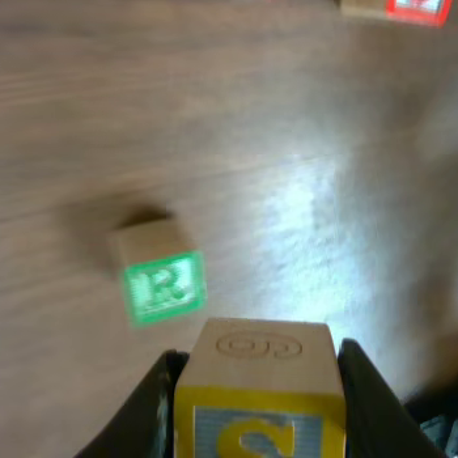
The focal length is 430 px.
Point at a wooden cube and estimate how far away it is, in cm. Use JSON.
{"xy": [259, 403], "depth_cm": 7.2}
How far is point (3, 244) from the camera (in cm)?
17.2
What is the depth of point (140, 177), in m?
0.181
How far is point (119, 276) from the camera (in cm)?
20.0
